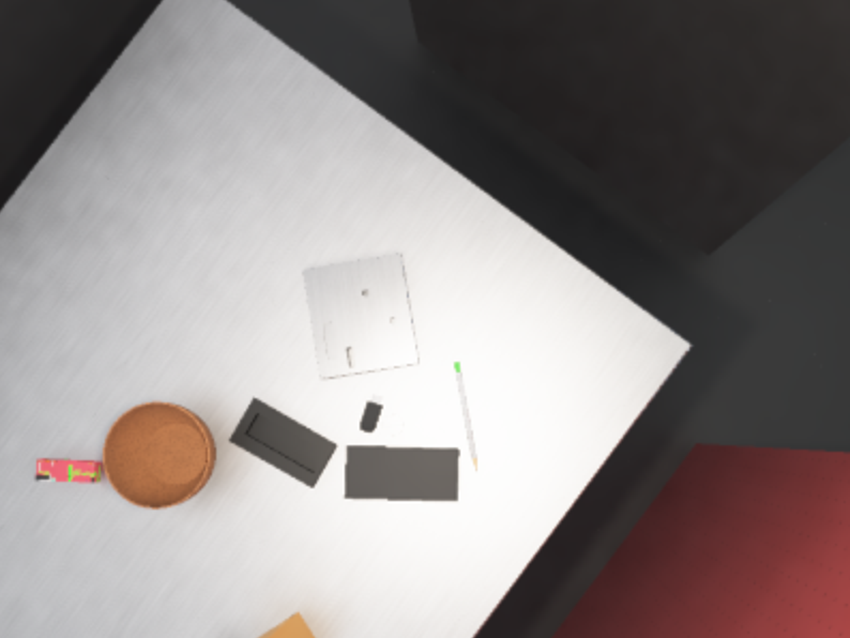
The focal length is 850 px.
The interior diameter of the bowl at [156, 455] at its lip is 4.1 inches.
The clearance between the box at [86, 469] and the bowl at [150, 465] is 1.3 inches.
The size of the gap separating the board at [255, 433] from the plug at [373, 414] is 1.1 inches.
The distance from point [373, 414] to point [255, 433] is 5.1 inches.
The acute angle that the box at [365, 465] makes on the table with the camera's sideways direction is 2°.
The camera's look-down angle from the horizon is 81°.
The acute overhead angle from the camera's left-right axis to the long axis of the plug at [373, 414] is 71°.
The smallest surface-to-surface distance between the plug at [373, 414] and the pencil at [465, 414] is 3.2 inches.
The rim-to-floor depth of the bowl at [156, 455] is 2.1 inches.
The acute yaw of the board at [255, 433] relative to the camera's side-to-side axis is 30°.
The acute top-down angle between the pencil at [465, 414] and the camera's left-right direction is 80°.
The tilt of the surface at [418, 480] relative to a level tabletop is 0°.
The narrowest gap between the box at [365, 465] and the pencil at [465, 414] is 0.4 inches.
